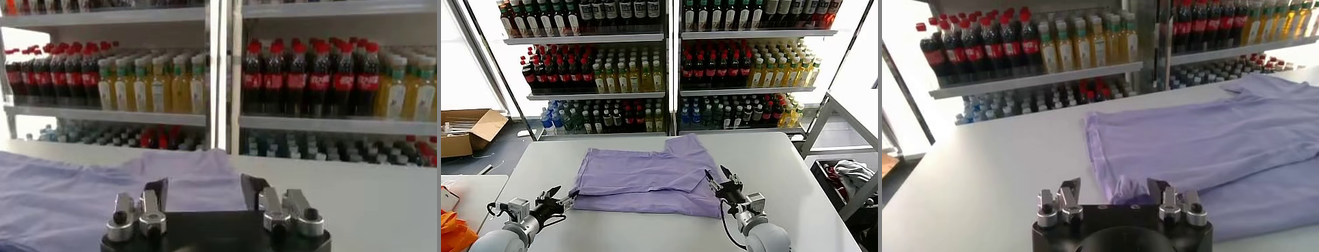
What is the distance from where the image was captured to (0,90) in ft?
6.309

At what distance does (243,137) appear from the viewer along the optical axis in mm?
1177

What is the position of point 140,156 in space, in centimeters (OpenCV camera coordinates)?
(-13.5, 5.1, 49.0)

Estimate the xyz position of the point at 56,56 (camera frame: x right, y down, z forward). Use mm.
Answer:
(-639, -273, 1099)

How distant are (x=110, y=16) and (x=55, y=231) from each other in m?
0.880

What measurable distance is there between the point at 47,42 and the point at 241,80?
3.691ft

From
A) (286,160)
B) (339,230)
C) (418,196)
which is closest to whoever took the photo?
(339,230)

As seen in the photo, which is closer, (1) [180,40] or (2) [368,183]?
(2) [368,183]

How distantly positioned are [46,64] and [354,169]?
114.3cm

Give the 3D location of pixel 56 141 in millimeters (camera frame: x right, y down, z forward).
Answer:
(-704, 65, 1216)

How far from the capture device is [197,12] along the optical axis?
94.2 centimetres

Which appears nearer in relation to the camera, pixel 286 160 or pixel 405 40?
pixel 286 160

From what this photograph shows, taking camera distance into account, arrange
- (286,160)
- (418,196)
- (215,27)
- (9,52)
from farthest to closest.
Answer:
(9,52) > (215,27) > (286,160) > (418,196)

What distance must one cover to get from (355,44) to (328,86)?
0.185m

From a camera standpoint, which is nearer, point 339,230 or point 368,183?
point 339,230

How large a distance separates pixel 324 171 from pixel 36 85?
1161mm

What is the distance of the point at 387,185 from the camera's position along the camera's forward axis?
0.407m

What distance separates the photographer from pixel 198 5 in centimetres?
98.3

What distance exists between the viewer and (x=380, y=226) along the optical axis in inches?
12.82

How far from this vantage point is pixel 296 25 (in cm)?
120.5

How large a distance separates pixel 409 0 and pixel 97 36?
1246mm

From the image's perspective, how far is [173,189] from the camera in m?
0.390

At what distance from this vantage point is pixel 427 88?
88.6 centimetres
